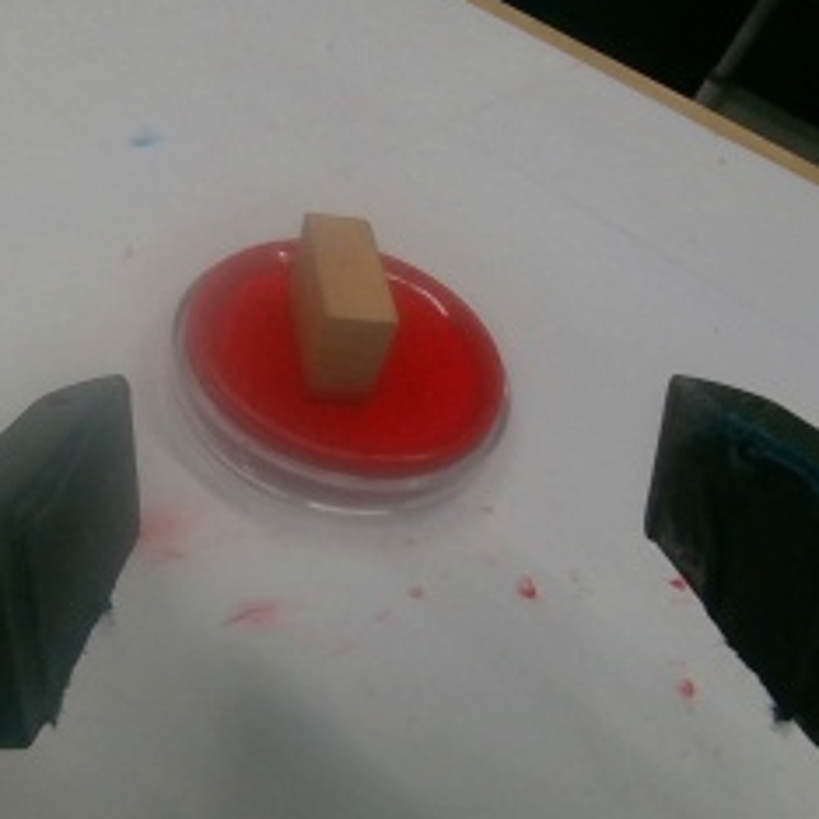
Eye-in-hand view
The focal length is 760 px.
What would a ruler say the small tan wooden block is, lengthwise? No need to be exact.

41 mm.

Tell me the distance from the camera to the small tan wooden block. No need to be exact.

149 mm.

